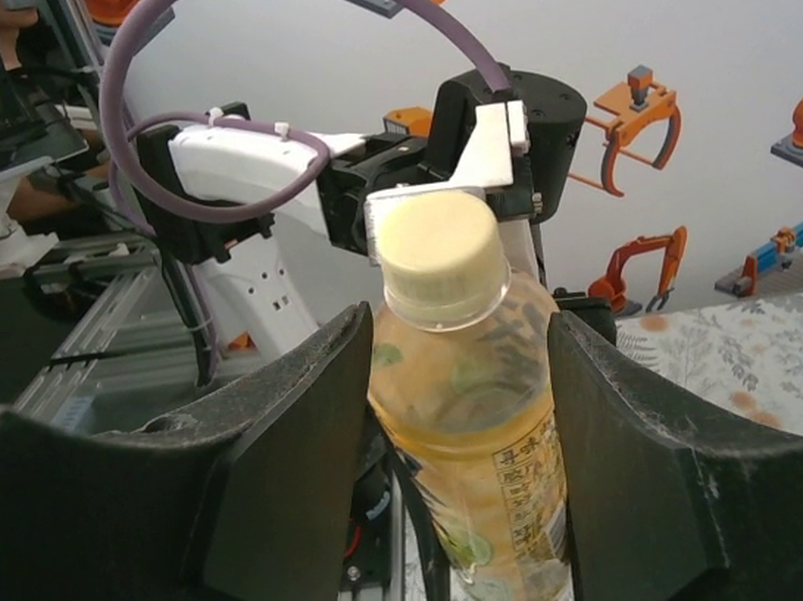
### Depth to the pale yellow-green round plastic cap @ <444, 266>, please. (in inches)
~5.0 inches.

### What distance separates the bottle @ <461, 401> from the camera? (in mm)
~148 millimeters.

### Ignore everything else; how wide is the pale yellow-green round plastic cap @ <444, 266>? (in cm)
~2.8 centimeters.

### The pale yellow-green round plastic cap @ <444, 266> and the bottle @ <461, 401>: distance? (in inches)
~1.6 inches.

